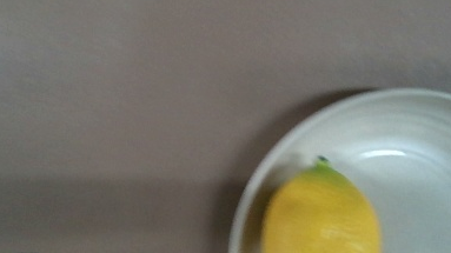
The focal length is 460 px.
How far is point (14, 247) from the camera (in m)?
0.276
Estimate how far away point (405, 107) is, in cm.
25.8
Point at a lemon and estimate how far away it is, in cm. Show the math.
Position in the image: (319, 214)
Opposite edges: (262, 246), (380, 240)
Size in the image = √((380 - 262)² + (246 - 240)²) = 118 px
Actual size ≈ 5.9 cm
Depth = focal length · actual size / size in the image = 460 · 5.9 / 118 = 23.0 cm
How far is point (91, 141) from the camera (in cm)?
27.3
